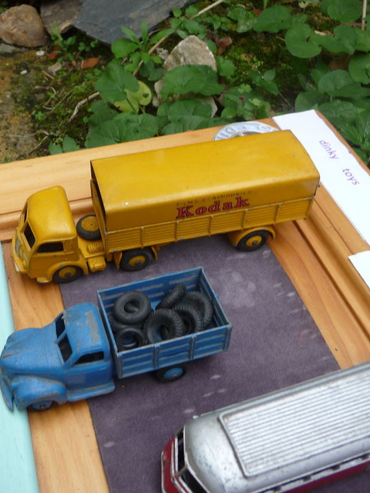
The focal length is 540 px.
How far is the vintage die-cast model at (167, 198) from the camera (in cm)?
30.0
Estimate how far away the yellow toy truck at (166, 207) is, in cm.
30.0
